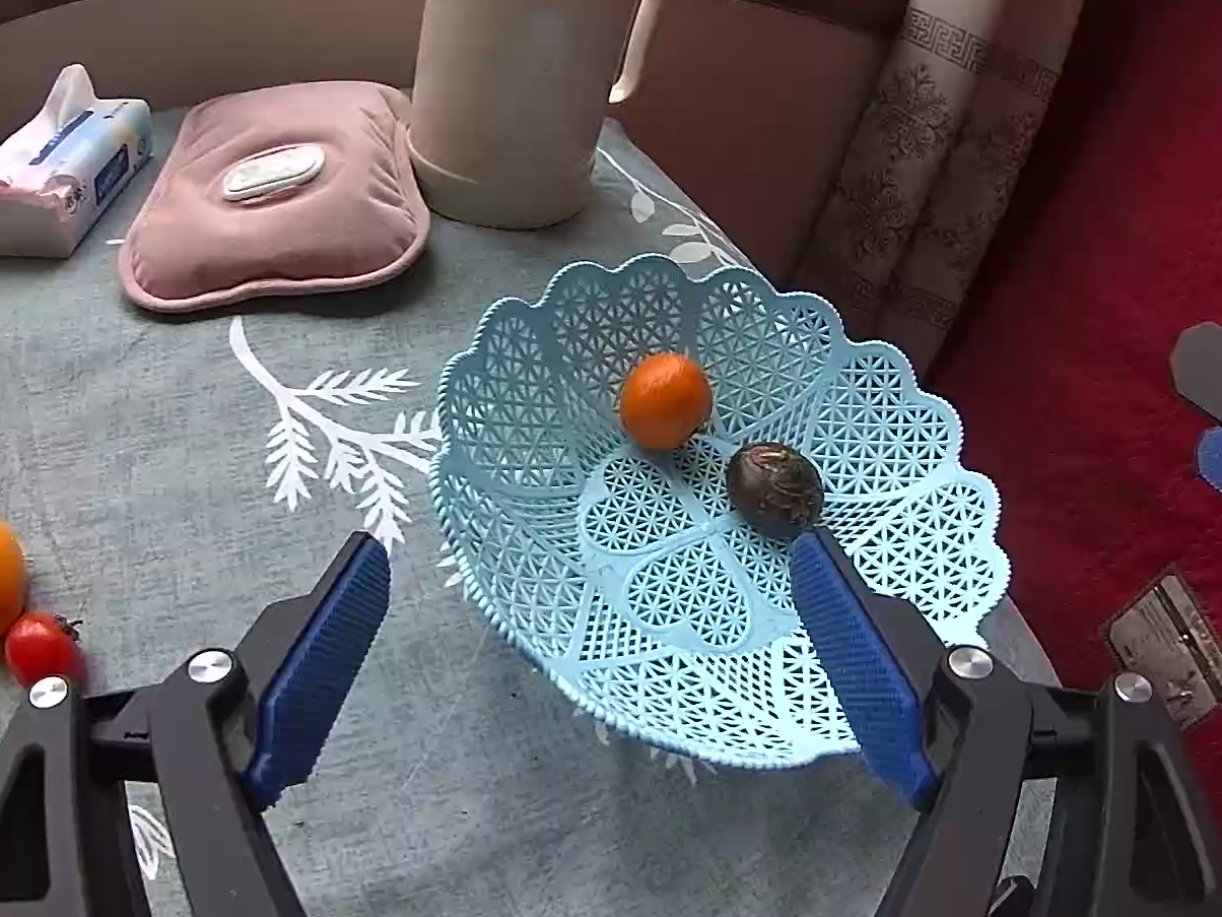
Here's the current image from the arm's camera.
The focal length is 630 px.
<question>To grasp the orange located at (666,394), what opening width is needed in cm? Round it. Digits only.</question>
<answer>4</answer>
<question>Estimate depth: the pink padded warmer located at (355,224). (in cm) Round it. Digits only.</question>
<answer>29</answer>
